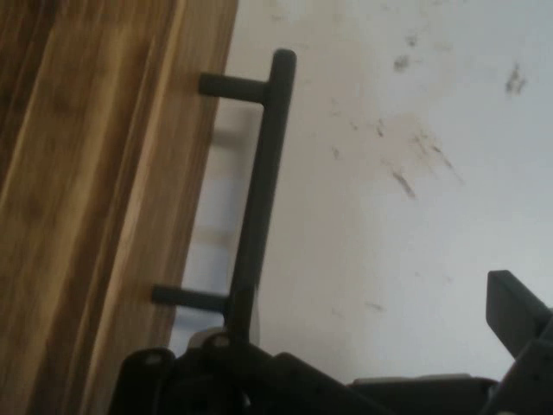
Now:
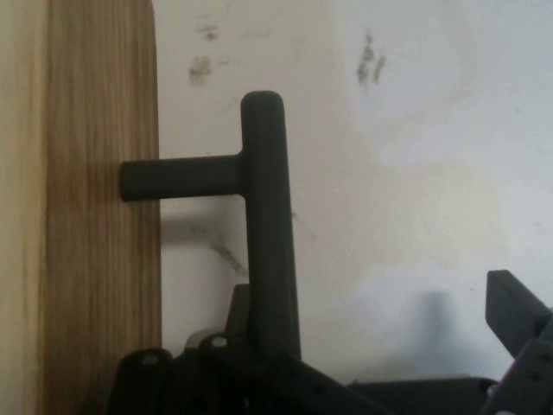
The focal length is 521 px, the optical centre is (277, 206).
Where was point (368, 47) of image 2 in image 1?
[515, 70]
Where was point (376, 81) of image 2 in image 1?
[518, 94]
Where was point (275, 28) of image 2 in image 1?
[455, 47]
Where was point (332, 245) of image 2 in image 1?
[470, 189]
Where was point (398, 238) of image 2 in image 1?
[515, 193]
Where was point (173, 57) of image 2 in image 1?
[385, 52]
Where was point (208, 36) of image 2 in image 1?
[410, 43]
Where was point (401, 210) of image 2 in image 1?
[520, 176]
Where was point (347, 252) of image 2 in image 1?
[480, 195]
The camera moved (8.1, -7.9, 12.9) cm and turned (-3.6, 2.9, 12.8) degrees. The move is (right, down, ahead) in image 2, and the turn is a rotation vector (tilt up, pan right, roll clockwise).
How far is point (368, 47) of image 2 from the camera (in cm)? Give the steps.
Same point in image 1: (515, 70)
Lens distortion: small
With the camera's turn undone = (515, 70) rotated by (3.6, -2.9, -12.8) degrees = (449, -9)
Shift in x = 449 − 368 = 81 px
Pixels from centre = 449 − 277 = 172 px
Depth = (focal length × move right − pixels from centre × move ahead) / shift = (521 × 8.1 − 172 × 12.9) / 81 = (4220.1 − 2218.8) / 81 = 2001.3 / 81 = 24.7 cm
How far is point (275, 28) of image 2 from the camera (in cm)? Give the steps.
Same point in image 1: (455, 47)
Lens distortion: small
With the camera's turn undone = (455, 47) rotated by (3.6, -2.9, -12.8) degrees = (387, -20)
Shift in x = 387 − 275 = 112 px
Pixels from centre = 387 − 277 = 110 px
Depth = (focal length × move right − pixels from centre × move ahead) / shift = (521 × 8.1 − 110 × 12.9) / 112 = (4220.1 − 1419) / 112 = 2801.1 / 112 = 25.0 cm
